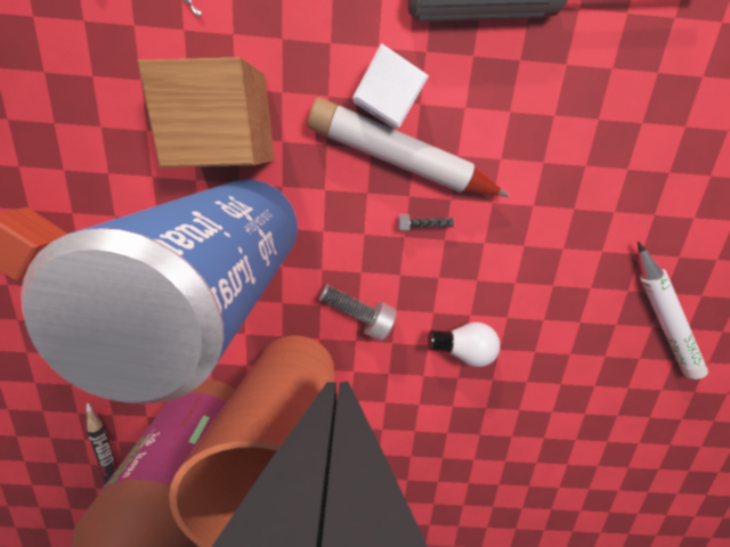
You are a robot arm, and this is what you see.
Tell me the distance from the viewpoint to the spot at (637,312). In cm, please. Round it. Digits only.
24
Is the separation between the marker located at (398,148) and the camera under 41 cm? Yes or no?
Yes
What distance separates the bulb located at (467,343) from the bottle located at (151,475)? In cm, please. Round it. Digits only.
19
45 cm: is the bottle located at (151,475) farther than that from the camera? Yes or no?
No
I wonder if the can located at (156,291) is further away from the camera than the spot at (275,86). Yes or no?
No
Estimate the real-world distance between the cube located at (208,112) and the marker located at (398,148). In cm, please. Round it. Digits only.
9
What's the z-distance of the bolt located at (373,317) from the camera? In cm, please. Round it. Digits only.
23
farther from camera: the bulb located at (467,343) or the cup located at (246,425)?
bulb
